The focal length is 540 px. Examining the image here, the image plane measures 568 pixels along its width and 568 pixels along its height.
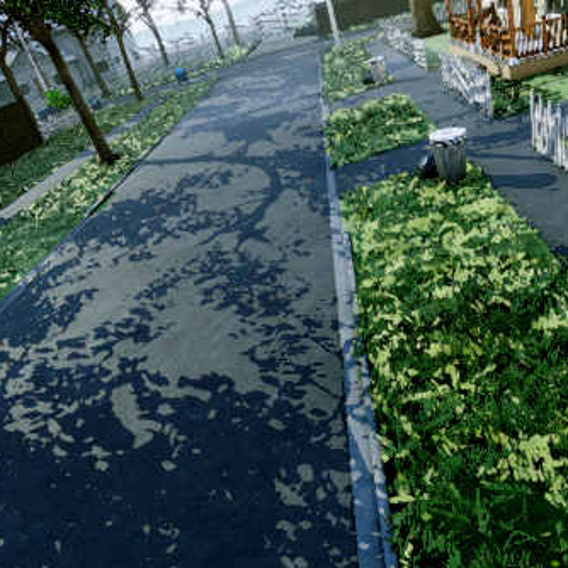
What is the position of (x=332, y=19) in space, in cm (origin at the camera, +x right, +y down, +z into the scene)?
(305, -1593, 3273)

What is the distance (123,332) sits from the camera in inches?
345

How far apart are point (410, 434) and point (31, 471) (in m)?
4.29

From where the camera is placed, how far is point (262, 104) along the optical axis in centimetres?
2440

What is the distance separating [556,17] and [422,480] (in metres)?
15.0

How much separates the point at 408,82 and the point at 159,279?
13613 mm

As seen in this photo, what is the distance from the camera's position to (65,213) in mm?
16356

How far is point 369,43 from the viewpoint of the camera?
3382 centimetres

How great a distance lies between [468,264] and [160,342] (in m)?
4.56

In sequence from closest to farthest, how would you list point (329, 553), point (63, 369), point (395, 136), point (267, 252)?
point (329, 553)
point (63, 369)
point (267, 252)
point (395, 136)

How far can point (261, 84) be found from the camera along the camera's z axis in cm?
3062

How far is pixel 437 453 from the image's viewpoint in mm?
4670

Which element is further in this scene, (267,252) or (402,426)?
(267,252)

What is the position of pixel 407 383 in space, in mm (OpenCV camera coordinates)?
(1294, 1031, 5533)

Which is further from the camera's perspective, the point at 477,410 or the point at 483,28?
the point at 483,28

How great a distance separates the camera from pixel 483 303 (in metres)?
6.35

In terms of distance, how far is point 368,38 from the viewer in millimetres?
36436

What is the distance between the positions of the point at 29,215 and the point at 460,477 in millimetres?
15942

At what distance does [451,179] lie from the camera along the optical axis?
9.80 metres

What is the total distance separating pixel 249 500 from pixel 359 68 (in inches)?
950

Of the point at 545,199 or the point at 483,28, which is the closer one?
the point at 545,199

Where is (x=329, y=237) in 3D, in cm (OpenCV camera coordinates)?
(86, -84, 982)

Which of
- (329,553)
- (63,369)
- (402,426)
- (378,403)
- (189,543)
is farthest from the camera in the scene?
(63,369)
